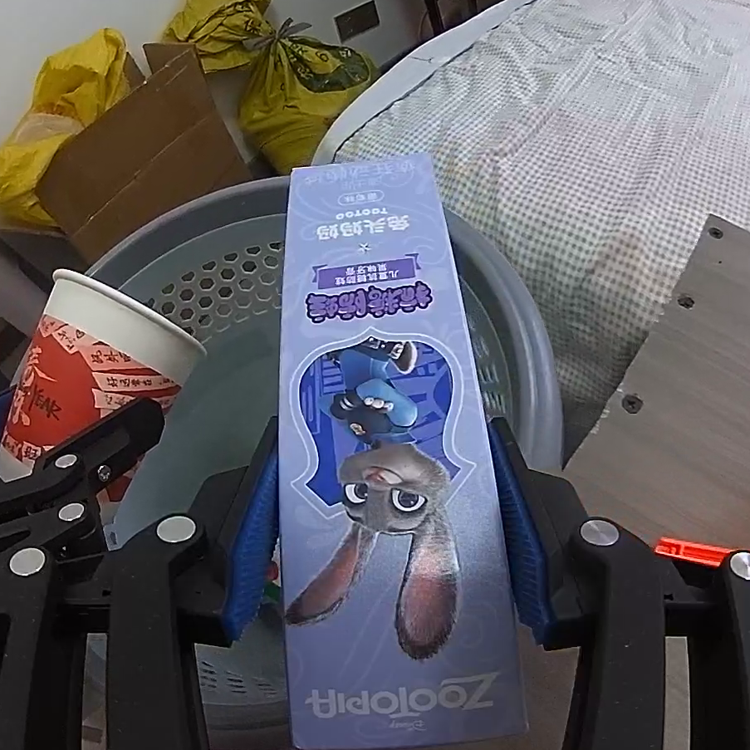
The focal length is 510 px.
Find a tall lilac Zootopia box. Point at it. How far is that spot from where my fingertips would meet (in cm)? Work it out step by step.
Where the fingertips would meet: pixel (390, 458), depth ~ 12.9 cm
Tall lilac Zootopia box: pixel (395, 572), depth ~ 8.6 cm
Ahead = object depth - fingertip depth = 8.6 - 12.9 = -4.3 cm
Right of the fingertips ~ 0.1 cm
Down from the fingertips ~ 1.1 cm
Straight-line distance = sqrt(ahead**2 + right**2 + down**2) = sqrt((-4.3)**2 + 0.1**2 + 1.1**2) = 4.4 cm
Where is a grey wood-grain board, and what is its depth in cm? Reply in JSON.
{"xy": [686, 468], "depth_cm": 15.7}
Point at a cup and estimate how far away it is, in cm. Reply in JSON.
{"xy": [100, 351], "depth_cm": 15.4}
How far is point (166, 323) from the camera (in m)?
0.168
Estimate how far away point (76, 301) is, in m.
0.156
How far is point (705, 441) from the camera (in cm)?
16.0
